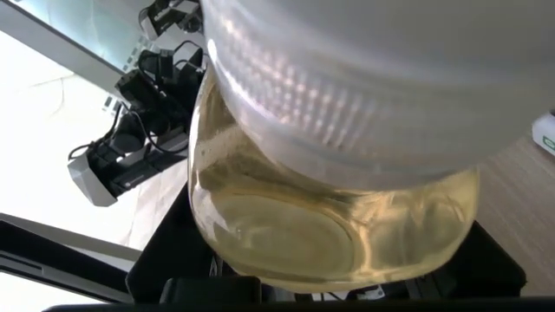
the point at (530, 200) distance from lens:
12.7 in
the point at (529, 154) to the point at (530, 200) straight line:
2.4 in
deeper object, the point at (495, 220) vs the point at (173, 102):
the point at (173, 102)
